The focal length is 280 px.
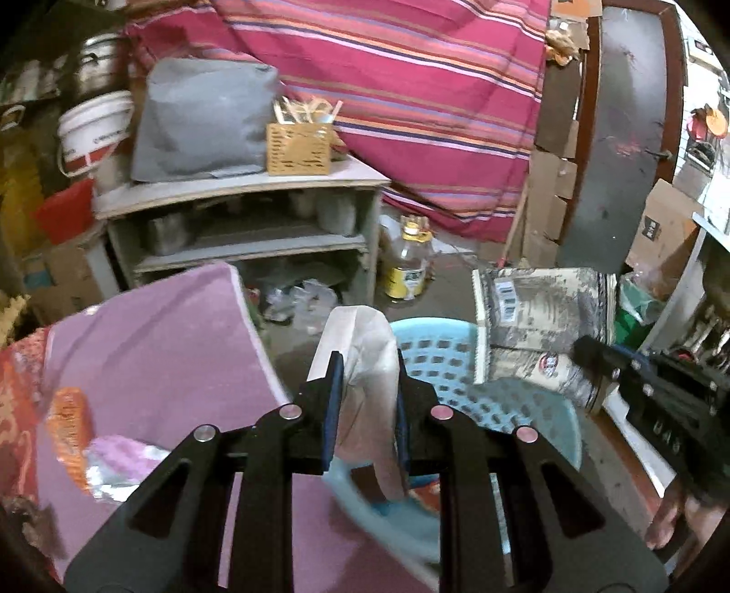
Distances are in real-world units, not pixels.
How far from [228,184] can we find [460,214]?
1034mm

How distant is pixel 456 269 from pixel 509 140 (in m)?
0.73

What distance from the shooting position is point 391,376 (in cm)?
10.4

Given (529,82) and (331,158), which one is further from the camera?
(529,82)

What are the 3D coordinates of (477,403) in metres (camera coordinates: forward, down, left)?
(0.327, 0.148, -0.148)

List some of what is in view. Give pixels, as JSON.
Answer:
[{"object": "grey wrapper", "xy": [542, 319]}, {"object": "barcode", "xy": [508, 299]}]

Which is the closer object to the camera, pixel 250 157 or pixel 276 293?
pixel 250 157

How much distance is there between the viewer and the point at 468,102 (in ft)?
3.00

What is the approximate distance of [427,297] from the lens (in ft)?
3.98

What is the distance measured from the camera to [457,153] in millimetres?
1045

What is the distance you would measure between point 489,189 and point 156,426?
1440mm

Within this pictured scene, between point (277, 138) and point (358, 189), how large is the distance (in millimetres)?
237

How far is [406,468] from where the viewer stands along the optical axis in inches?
2.51

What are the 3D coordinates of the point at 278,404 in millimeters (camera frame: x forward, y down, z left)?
(227, 101, 76)

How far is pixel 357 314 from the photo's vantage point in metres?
0.12

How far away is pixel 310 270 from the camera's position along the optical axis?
3.214ft

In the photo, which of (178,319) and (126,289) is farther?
(126,289)

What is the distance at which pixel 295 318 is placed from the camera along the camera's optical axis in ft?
3.06
